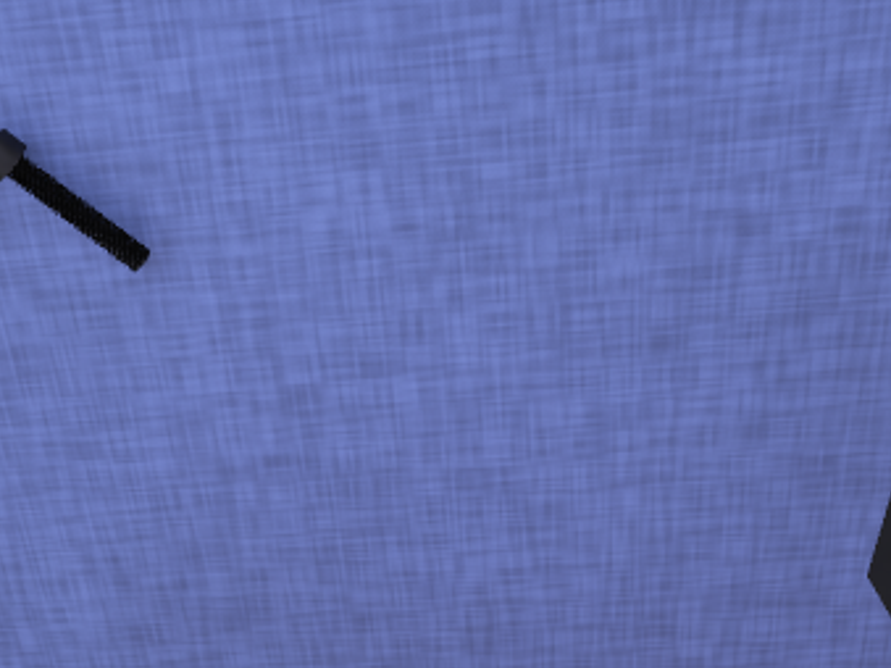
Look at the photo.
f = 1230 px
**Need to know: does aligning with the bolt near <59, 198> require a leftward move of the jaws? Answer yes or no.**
Yes

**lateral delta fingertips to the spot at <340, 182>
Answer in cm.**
Right: 1.3 centimeters

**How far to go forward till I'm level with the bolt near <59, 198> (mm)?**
135 millimeters

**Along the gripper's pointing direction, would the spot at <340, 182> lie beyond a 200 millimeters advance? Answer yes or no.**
No

